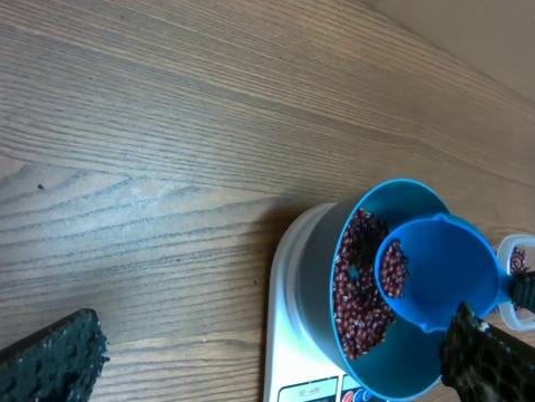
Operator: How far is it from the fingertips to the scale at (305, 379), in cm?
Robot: The scale at (305, 379) is 25.2 centimetres away.
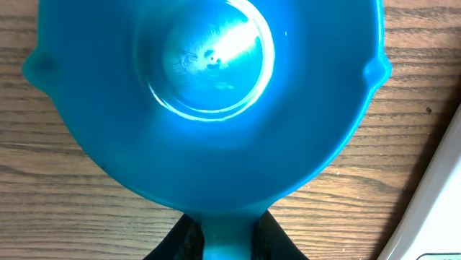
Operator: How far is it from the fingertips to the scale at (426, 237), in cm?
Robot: The scale at (426, 237) is 13.1 centimetres away.
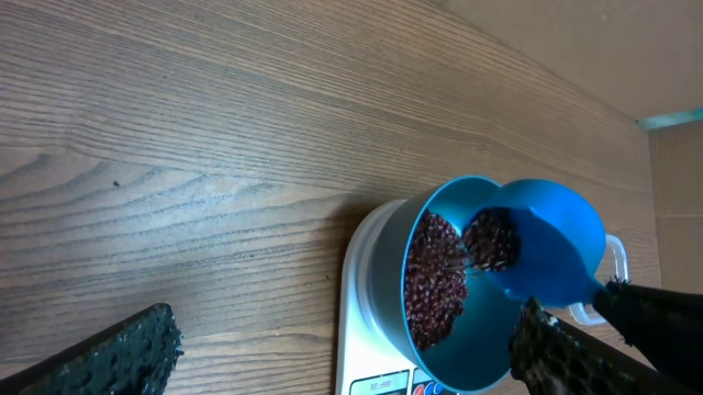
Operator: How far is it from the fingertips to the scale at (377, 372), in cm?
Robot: The scale at (377, 372) is 25.2 centimetres away.
